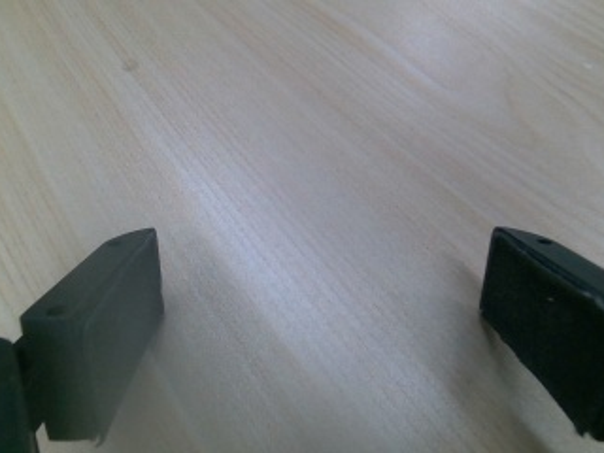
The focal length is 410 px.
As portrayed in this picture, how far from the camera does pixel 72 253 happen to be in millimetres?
110

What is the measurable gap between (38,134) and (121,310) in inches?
3.62

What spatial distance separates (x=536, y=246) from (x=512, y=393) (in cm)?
3.8

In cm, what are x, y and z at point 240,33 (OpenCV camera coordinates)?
(-2.3, -7.3, 15.4)

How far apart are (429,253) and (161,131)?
0.297 feet

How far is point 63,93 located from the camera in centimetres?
13.9

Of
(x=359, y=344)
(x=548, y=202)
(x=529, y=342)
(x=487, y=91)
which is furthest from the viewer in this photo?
(x=487, y=91)

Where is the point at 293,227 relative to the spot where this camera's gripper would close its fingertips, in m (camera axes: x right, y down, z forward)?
(-0.006, -0.006, 0.002)

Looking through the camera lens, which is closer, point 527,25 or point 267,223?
point 267,223

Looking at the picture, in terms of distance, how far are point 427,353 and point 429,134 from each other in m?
0.07

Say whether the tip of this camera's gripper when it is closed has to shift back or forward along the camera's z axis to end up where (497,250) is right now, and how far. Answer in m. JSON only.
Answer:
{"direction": "back", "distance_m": 0.027}

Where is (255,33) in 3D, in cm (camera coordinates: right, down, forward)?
(-1.8, -7.3, 15.4)

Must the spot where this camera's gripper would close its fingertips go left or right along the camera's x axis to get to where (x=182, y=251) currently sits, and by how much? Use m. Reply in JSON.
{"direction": "left", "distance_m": 0.037}

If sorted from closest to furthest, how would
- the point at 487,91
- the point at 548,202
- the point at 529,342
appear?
the point at 529,342, the point at 548,202, the point at 487,91

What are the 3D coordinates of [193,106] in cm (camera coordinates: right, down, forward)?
(-3.7, -4.0, 13.6)

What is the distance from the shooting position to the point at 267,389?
0.09m

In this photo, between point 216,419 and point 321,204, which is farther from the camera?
point 321,204

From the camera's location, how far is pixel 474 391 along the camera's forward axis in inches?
3.75

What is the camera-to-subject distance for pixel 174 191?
0.12 meters

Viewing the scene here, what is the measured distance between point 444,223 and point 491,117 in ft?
0.15

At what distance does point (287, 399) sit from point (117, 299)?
4.6 cm

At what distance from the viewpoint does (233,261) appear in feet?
0.36

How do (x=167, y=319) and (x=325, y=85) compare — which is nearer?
(x=167, y=319)

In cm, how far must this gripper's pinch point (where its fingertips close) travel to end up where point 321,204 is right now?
1.4

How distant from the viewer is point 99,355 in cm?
6.2

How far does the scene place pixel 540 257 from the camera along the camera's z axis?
0.07 m

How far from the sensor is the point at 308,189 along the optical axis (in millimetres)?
121
